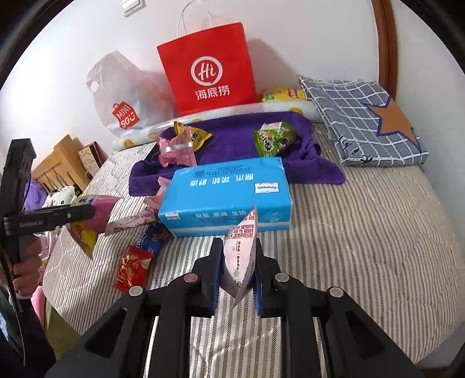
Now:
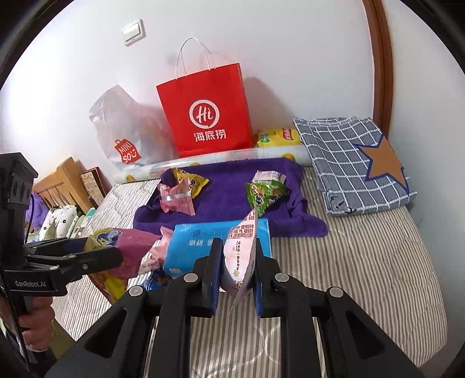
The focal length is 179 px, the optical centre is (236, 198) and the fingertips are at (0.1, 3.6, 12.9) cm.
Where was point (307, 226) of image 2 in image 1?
[322, 172]
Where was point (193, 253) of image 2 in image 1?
[195, 195]
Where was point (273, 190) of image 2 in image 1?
[284, 133]
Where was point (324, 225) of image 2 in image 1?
[340, 173]
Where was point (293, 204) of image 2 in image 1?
[306, 148]
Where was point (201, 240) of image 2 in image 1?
[204, 179]
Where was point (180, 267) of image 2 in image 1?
[178, 213]
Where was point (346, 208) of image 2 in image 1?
[362, 156]
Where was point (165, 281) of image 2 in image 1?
[161, 238]
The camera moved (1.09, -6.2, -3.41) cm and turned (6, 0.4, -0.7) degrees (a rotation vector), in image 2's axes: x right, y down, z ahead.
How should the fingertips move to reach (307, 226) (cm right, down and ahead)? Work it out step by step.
Same point in image 1: (322, 172)
Lens distortion: too large to triangulate
Estimated depth ≈ 29.0 cm
Right of the camera ≈ 12.2 cm
Down from the camera ≈ 4.9 cm
Offset = (right, down, depth) − fingertips = (12.2, 4.9, 29.0) − (0.1, 3.6, 12.9) = (12.1, 1.3, 16.1) cm
Between the fingers? no
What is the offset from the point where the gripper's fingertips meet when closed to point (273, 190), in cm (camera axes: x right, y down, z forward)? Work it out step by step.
Same point in image 1: (284, 133)
Lens distortion: too large to triangulate
Estimated depth ≈ 31.8 cm
Right of the camera ≈ 6.7 cm
Down from the camera ≈ -1.3 cm
Offset = (right, down, depth) − fingertips = (6.7, -1.3, 31.8) − (0.1, 3.6, 12.9) = (6.6, -4.9, 18.9) cm
Between the fingers? no
